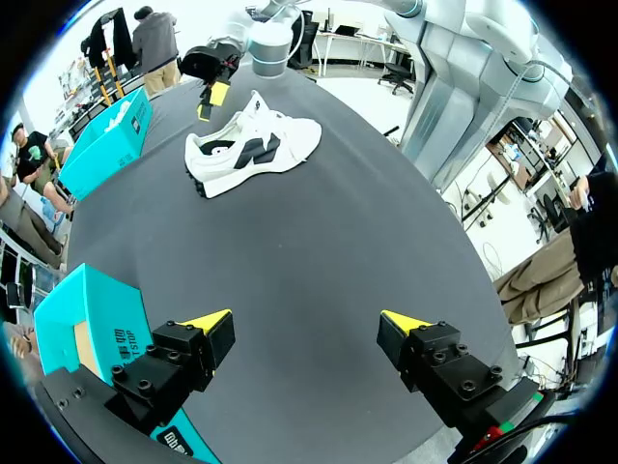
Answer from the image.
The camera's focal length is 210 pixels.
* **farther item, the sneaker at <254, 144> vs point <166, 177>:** point <166, 177>
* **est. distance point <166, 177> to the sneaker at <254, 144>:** 24.2 centimeters
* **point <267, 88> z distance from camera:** 58.9 centimeters
